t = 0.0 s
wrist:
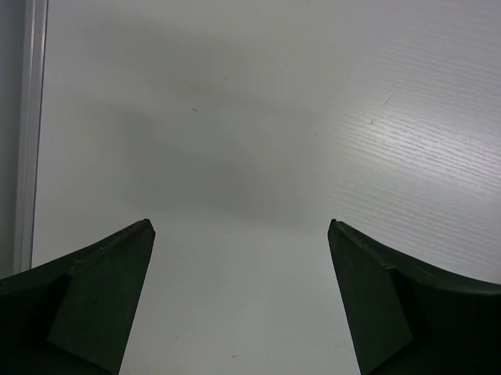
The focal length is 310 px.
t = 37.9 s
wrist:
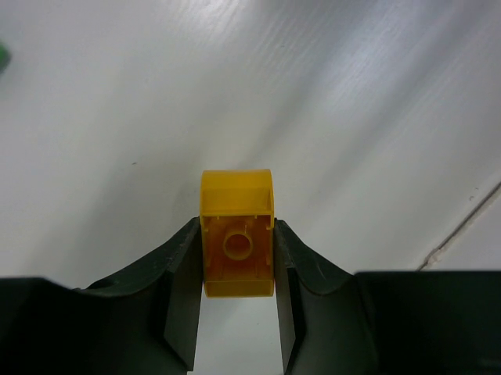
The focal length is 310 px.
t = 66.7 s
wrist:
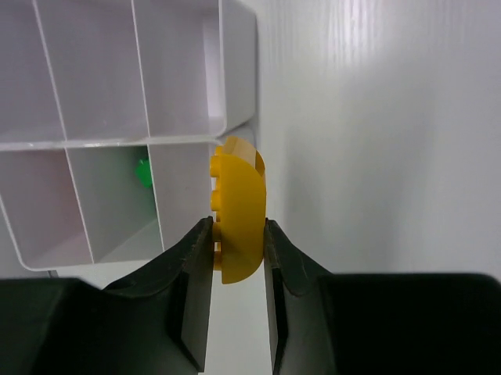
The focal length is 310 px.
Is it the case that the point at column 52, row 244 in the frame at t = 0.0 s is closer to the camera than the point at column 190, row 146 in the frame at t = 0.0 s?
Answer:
No.
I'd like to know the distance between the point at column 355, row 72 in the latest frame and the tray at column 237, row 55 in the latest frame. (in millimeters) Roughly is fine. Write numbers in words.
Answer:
Ninety-two millimetres.
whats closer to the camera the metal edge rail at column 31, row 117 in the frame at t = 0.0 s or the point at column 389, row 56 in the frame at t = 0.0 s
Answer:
The point at column 389, row 56 in the frame at t = 0.0 s.
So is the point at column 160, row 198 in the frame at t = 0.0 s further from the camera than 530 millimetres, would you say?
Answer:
No.
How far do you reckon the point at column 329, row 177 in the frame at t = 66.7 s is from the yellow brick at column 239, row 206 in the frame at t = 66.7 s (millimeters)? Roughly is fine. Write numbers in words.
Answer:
One hundred fifty-nine millimetres.
